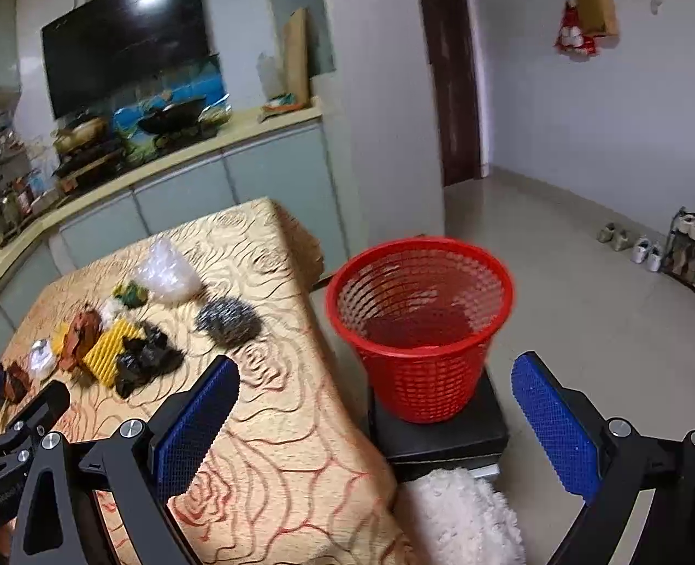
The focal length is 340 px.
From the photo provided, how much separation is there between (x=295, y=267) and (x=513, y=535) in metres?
0.432

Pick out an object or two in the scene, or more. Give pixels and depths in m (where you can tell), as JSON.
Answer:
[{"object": "black box", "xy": [441, 439], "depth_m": 0.394}, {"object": "red mesh basket", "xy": [422, 327]}, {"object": "white fluffy cushion", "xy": [460, 524], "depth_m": 0.243}]

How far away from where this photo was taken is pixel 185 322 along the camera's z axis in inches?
15.09

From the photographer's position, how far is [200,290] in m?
0.438

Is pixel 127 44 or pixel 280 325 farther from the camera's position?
pixel 127 44

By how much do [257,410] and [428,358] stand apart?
154mm

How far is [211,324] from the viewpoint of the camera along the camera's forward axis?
313mm

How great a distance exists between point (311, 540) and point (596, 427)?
188 mm

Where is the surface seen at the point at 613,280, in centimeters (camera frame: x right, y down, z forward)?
(119.3, 0.6, 117.3)

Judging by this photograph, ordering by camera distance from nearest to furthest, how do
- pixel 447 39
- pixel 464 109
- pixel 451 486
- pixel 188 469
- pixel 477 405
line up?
pixel 188 469 < pixel 451 486 < pixel 477 405 < pixel 447 39 < pixel 464 109

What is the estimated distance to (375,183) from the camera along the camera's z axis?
108.9 centimetres

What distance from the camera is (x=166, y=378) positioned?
1.011 ft

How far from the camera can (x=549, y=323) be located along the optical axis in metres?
1.103

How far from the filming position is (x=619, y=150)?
126.2cm

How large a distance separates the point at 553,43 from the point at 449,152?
42.92 inches

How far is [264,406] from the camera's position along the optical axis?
26.6 centimetres

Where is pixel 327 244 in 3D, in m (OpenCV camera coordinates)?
(-0.087, -0.163, 1.449)

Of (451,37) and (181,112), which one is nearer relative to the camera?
(181,112)
